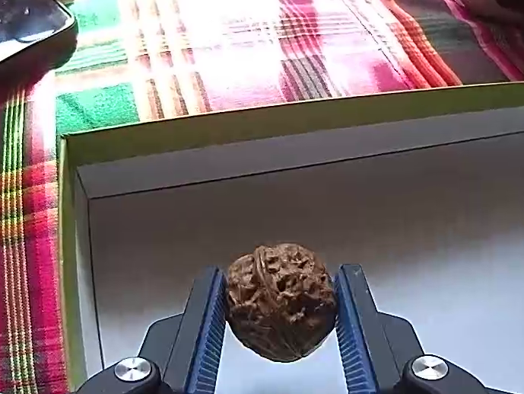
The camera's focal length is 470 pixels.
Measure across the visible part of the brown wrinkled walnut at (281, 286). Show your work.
Physical size ~ 3.0 cm
Edge pixels: (280, 244), (283, 361)
Apparent size = sqrt((283 - 280)**2 + (361 - 244)**2) = 117 px
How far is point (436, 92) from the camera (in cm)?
16.7
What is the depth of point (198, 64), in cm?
21.1
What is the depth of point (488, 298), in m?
0.154
